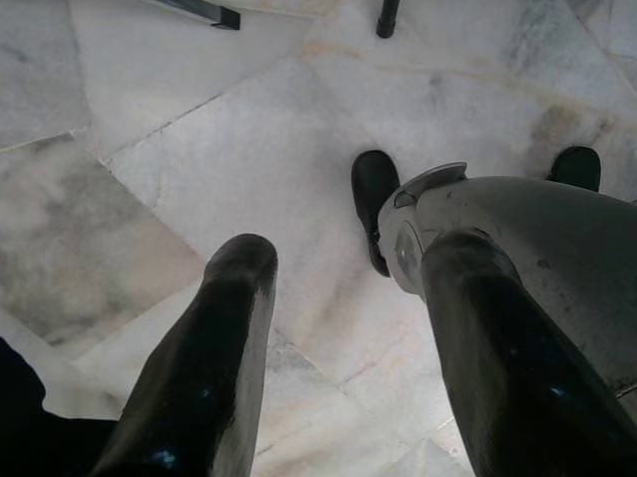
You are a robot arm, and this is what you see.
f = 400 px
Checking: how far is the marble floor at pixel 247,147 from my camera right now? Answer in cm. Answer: 60.0cm.
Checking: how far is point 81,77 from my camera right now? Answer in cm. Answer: 57.5cm.
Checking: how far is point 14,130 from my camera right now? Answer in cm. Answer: 59.3cm.
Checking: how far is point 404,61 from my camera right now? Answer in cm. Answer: 57.0cm.
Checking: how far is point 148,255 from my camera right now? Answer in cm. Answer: 63.9cm.
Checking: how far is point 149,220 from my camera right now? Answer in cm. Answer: 62.6cm.
